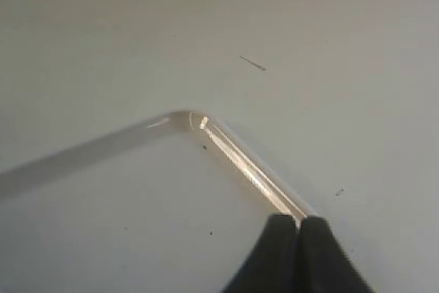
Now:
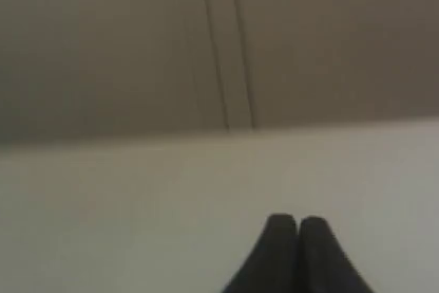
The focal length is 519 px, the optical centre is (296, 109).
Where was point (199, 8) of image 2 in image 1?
out of view
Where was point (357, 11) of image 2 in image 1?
out of view
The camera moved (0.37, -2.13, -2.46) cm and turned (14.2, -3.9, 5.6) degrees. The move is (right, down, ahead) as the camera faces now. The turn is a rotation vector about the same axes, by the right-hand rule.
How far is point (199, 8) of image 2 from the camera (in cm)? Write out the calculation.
In image 1: out of view, so can't triangulate
Depth by eye ≈ 57.8 cm
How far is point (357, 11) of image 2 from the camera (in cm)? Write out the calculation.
In image 1: out of view, so can't triangulate
Depth by eye ≈ 57.7 cm
